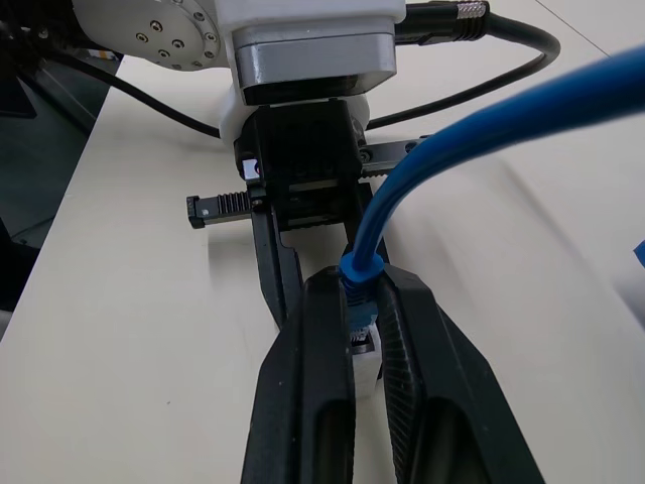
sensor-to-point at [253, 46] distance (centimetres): 9.2
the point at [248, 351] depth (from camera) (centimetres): 17.1
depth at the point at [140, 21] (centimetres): 17.8
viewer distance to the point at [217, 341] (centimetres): 17.3
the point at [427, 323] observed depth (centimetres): 7.0
